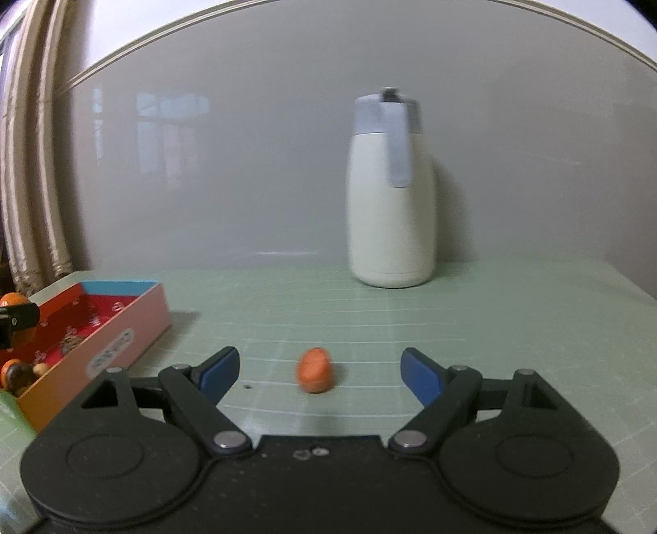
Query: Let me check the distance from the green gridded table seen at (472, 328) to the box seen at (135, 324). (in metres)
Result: The distance is about 0.365m.
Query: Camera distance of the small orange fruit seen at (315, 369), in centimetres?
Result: That's 23.2cm.
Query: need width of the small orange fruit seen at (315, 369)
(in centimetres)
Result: Around 3.1cm across.
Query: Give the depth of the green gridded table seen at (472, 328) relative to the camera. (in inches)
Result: I'd say 11.9in.
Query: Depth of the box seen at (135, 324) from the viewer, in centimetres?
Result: I'd say 28.1cm.
